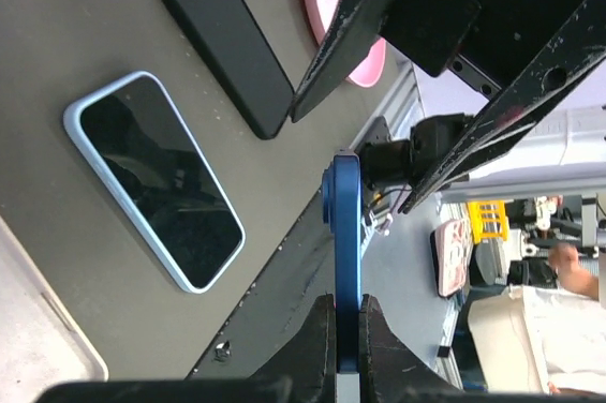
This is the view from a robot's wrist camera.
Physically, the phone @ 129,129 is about 0.151 m in length.
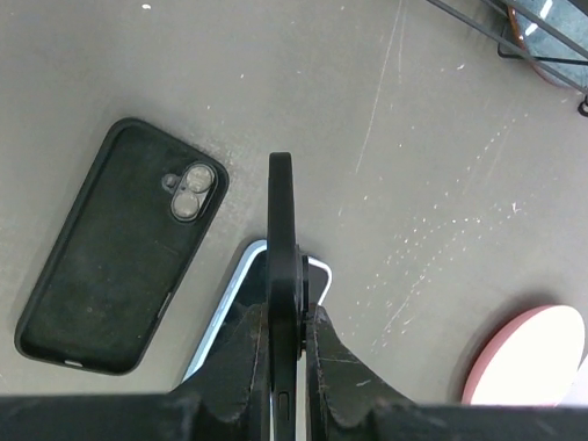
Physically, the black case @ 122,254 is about 0.153 m in length.
